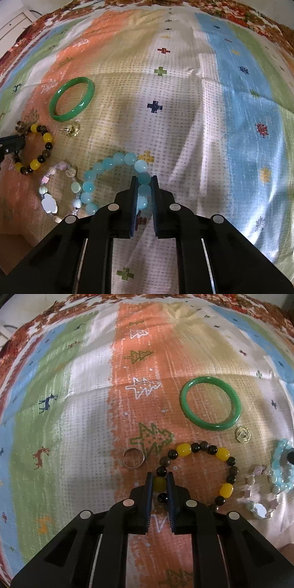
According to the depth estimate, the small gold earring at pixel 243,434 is 13.0 centimeters from the camera.
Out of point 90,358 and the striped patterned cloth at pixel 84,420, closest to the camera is the striped patterned cloth at pixel 84,420.
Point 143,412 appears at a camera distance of 14.8 centimeters.
